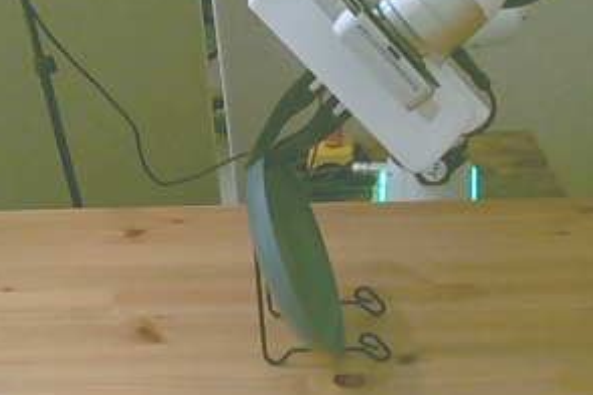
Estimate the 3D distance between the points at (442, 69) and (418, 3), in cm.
6.6
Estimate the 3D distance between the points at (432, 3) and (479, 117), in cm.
11.3
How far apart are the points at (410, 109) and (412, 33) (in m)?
0.069
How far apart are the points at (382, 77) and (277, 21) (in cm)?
9.2
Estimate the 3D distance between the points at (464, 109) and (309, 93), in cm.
12.4
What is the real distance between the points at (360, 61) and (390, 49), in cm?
2.5
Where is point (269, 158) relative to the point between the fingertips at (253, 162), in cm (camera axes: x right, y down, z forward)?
1.5, -0.2, -1.4
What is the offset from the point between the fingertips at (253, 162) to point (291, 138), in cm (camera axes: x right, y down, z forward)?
3.3, -1.7, -2.3
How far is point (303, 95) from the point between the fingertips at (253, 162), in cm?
7.6
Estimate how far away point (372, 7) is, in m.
0.604
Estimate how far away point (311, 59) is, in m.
0.613
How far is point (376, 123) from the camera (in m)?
0.632
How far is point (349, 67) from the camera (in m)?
0.614
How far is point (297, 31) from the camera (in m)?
0.604
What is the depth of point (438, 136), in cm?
63.4
